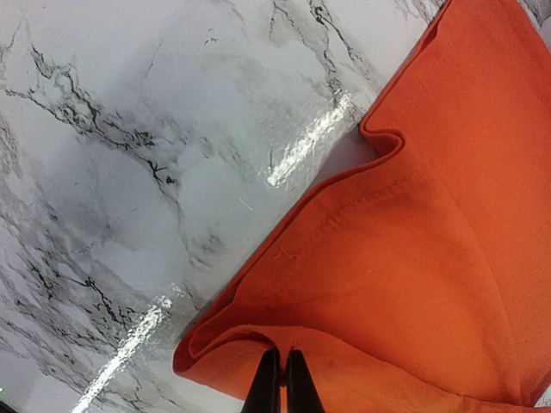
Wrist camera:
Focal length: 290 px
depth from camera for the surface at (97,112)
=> Approximately 10.3 centimeters.
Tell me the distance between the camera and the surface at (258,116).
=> Close to 11.8 centimeters.
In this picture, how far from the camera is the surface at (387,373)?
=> The depth is 16.7 centimeters.
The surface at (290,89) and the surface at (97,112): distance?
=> ~8.5 centimeters
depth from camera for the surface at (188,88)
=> The surface at (188,88) sits about 10.9 centimeters away.
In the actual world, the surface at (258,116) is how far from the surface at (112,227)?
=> Roughly 8.1 centimeters.
